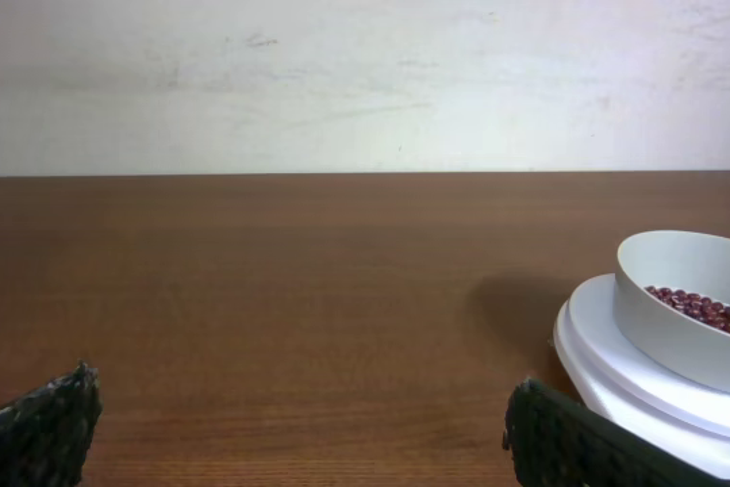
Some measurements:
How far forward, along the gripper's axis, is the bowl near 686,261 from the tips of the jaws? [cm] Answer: I'd say 20.6 cm.
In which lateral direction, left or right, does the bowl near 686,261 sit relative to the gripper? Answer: Right for the bowl near 686,261.
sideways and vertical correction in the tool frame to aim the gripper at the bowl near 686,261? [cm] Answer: Move the gripper 27.1 cm right and 7.7 cm down.
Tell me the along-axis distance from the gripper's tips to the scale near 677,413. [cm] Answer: Looks like 11.0 cm.
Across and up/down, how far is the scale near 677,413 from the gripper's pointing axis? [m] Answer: You'd move 0.210 m right and 0.123 m down.
